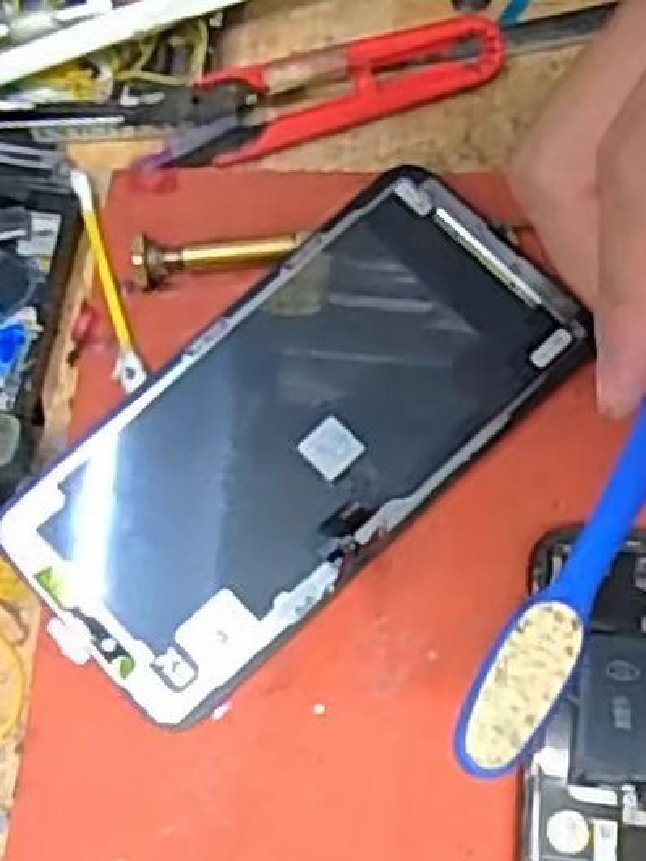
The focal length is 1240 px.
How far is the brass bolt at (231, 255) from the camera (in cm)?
31.3
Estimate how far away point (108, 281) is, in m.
0.31
